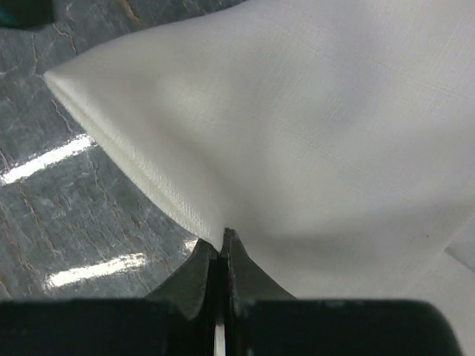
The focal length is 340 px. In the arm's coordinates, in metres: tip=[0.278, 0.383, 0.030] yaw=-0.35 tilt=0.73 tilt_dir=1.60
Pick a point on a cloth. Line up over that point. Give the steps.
Cloth: at (318, 118)
Where the gripper would land: (223, 235)
Gap right in the image: about 0.039 m
Gap up in the image: about 0.051 m
Image right, in the arm's axes = (cos(yaw), sin(yaw)) = (cos(-0.35), sin(-0.35)) = (0.939, -0.343)
Image up, in the arm's axes = (-sin(yaw), cos(yaw)) = (0.343, 0.939)
Move = gap right * image right + gap up * image up = 0.039 * (0.939, -0.343) + 0.051 * (0.343, 0.939) = (0.054, 0.035) m
New position = tip + move = (0.278, 0.383) + (0.054, 0.035) = (0.332, 0.418) m
Distance to move = sqrt(0.054^2 + 0.035^2) = 0.064 m
Already lined up (within 0.02 m)? 0.064 >= 0.02, so no
